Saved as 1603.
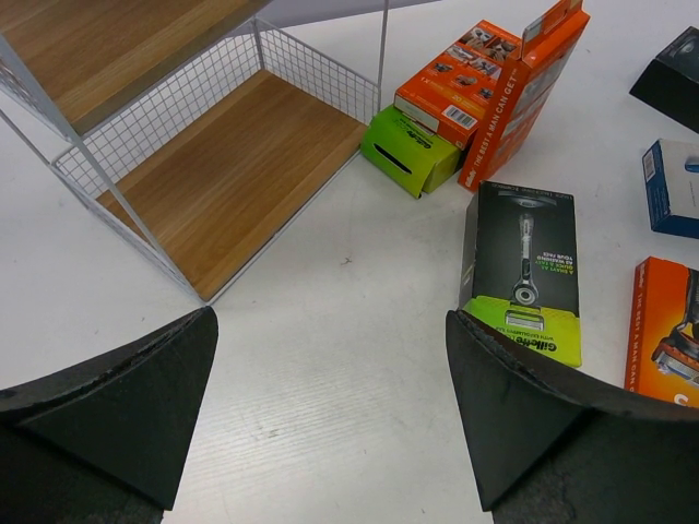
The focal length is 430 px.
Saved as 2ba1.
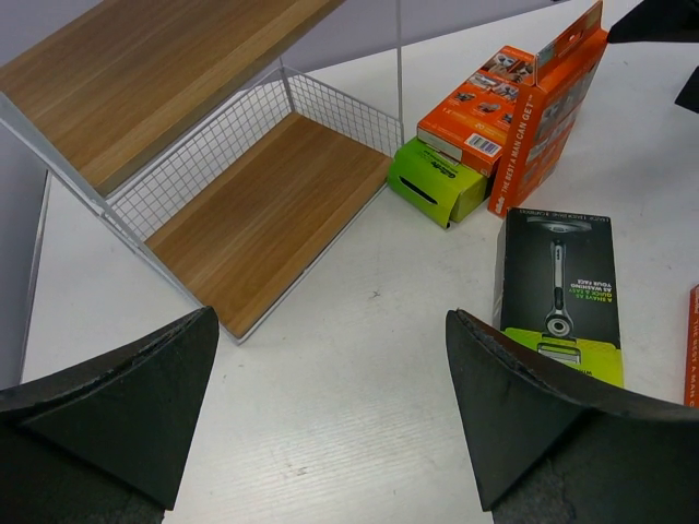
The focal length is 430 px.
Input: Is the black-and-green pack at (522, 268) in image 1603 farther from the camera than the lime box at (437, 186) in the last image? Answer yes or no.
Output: no
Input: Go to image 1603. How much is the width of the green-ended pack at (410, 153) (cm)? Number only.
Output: 6.5
